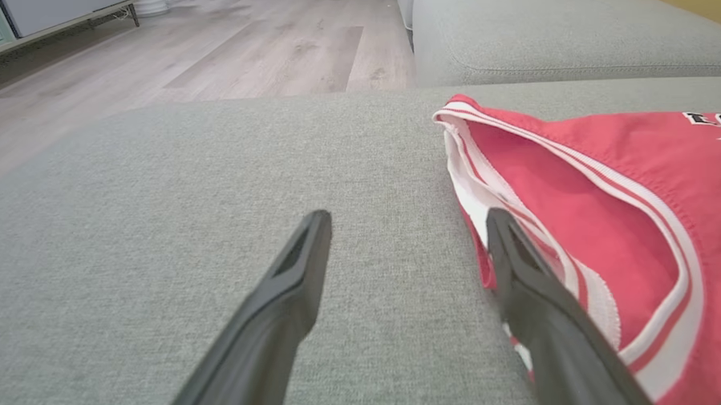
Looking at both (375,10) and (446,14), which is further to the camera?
(375,10)

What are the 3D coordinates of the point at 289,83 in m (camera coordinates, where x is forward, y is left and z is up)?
(1.500, 0.264, 0.447)

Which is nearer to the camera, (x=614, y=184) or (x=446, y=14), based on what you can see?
(x=614, y=184)

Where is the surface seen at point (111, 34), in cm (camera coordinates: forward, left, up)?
(240.7, 145.4, 98.7)

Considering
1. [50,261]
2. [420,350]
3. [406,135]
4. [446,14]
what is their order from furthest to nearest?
1. [446,14]
2. [406,135]
3. [50,261]
4. [420,350]

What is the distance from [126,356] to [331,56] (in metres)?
1.724

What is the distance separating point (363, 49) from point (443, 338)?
1830 mm

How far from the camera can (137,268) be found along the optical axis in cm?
21.5

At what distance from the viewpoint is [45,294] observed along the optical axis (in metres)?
0.209

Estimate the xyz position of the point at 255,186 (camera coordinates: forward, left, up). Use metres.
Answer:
(0.261, 0.066, 0.011)

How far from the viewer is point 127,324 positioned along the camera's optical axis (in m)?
0.187

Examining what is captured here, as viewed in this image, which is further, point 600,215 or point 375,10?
point 375,10

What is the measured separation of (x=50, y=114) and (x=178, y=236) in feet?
5.165

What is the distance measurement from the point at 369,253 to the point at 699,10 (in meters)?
1.017

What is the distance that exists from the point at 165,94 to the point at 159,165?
1366 millimetres

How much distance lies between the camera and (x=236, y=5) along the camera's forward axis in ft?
9.663

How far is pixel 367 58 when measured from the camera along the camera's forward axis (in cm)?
169.1

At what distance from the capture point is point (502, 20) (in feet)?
2.155

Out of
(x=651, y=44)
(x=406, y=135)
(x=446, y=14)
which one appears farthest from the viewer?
(x=446, y=14)

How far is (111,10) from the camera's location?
90.79 inches

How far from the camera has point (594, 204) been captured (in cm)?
17.5

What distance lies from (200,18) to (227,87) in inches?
56.71

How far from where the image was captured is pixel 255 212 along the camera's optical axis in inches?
9.36
